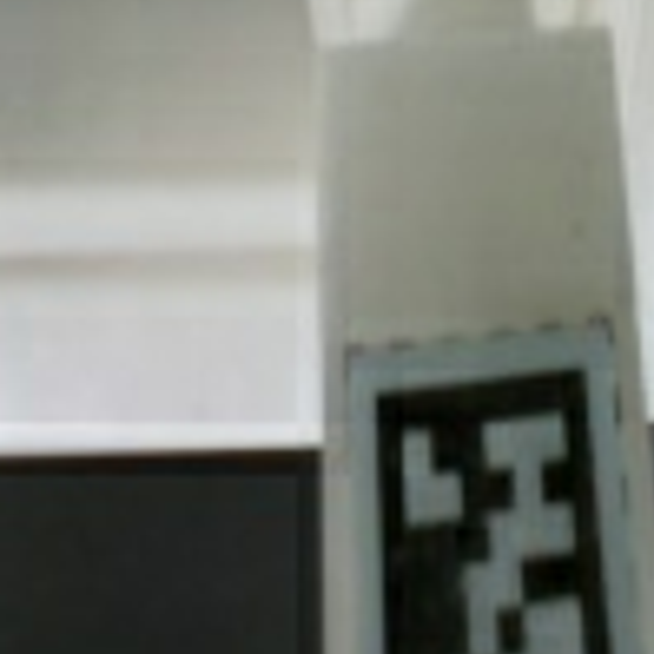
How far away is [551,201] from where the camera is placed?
0.100 meters

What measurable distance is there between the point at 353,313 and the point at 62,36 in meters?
0.067

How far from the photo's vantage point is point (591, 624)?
91 millimetres

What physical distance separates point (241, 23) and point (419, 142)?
5.5 cm

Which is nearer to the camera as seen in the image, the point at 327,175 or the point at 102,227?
the point at 327,175

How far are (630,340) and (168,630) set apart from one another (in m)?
0.150

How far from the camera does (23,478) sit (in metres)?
0.205

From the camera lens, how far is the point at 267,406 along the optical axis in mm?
156

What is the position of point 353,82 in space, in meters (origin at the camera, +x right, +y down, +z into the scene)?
(0.003, -0.014, 0.106)

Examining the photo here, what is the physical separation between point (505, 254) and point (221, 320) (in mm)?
58

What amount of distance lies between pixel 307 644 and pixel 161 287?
99 millimetres

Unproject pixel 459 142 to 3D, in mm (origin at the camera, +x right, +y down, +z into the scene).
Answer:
(13, -10, 103)

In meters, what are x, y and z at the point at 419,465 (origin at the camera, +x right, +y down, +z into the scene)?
(0.008, 0.007, 0.096)

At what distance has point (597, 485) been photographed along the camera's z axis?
93mm

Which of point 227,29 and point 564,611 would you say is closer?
point 564,611

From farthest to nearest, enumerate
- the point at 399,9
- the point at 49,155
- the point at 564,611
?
1. the point at 49,155
2. the point at 399,9
3. the point at 564,611

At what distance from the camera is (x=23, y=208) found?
13.9 centimetres

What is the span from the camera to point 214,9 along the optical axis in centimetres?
15.3

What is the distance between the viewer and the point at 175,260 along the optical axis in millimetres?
143

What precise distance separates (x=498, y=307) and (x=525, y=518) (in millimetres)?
12

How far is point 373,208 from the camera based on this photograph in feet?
0.335

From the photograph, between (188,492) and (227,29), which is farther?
(188,492)

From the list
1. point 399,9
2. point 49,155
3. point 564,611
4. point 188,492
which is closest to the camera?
point 564,611
